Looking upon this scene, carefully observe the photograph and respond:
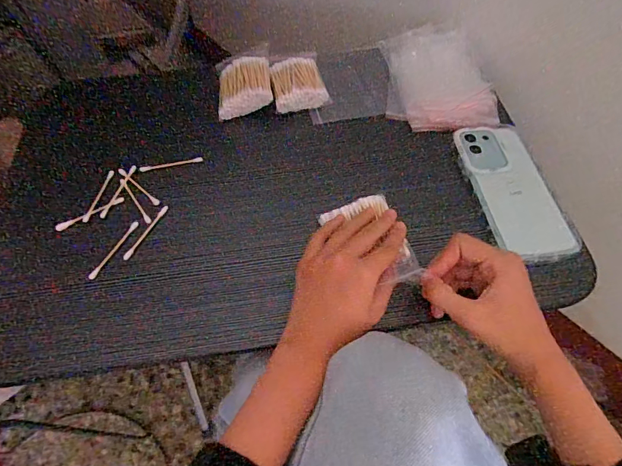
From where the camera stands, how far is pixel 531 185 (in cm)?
40.7

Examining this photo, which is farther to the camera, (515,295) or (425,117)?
(425,117)

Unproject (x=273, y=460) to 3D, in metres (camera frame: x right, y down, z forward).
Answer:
(-0.026, 0.155, 0.263)

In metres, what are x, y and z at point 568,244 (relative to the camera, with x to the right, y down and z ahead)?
(0.242, 0.011, 0.377)

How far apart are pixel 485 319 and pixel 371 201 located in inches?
5.81

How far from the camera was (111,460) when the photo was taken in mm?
716

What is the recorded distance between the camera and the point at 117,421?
2.432ft

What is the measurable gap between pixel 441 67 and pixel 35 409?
36.65 inches

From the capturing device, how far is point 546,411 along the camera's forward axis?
11.57 inches

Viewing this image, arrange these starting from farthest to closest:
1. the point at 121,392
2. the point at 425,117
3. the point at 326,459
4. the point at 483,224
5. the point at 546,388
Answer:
the point at 121,392
the point at 425,117
the point at 483,224
the point at 546,388
the point at 326,459

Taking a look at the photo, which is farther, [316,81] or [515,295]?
[316,81]

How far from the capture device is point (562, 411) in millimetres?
285

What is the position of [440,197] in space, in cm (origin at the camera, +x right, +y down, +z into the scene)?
(14.4, -4.0, 44.2)

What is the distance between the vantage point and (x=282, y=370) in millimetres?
301

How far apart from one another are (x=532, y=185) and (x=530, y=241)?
0.219 feet

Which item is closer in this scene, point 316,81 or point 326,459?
point 326,459

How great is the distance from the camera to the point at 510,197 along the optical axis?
0.402 meters

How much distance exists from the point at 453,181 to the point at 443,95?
4.29 inches

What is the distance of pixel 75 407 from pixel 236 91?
2.309 feet

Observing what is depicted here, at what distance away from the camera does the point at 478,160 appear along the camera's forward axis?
1.396 ft

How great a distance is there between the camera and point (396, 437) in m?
0.236

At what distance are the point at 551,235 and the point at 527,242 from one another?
0.082 feet

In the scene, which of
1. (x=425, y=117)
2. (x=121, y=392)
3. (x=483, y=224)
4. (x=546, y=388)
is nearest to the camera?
(x=546, y=388)
